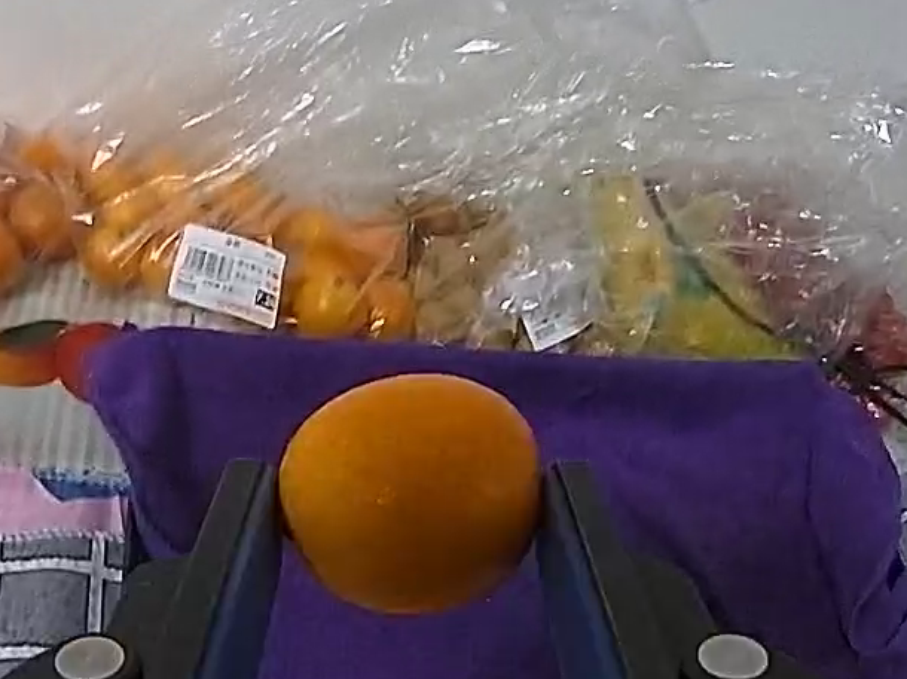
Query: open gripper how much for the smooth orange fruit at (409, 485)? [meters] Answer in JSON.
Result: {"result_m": 0.032}
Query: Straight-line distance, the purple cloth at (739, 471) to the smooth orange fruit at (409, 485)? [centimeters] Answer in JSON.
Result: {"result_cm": 36.3}
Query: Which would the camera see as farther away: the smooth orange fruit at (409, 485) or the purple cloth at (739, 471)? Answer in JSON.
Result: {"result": "purple cloth"}
